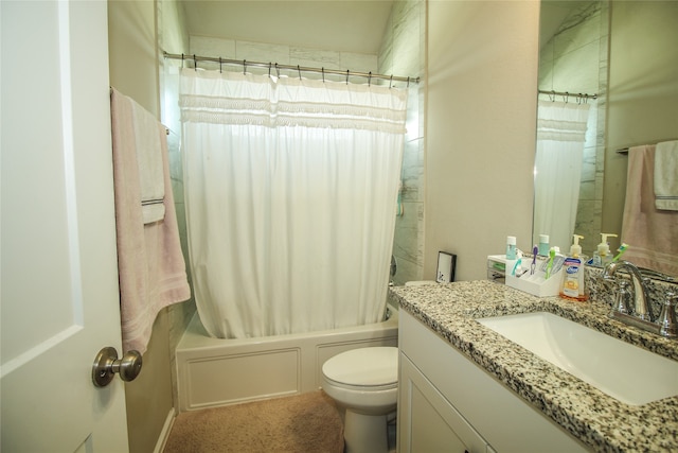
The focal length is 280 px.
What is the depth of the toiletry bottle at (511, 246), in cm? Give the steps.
Endpoints: (512, 236), (511, 259)
Actual size ≈ 9.6 cm
Apparent size = sqrt((512 - 511)^2 + (259 - 236)^2) = 23 px
Depth = focal length * actual size / apparent size = 280 * 9.6 / 23 = 116.9 cm
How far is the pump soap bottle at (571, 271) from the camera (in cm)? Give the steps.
Endpoints: (574, 234), (579, 301)
Actual size ≈ 22.4 cm
Apparent size = sqrt((579 - 574)^2 + (301 - 234)^2) = 67 px
Depth = focal length * actual size / apparent size = 280 * 22.4 / 67 = 93.6 cm
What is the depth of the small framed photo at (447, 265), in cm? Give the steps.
Endpoints: (447, 252), (444, 283)
Actual size ≈ 17.9 cm
Apparent size = sqrt((447 - 444)^2 + (283 - 252)^2) = 31 px
Depth = focal length * actual size / apparent size = 280 * 17.9 / 31 = 161.7 cm
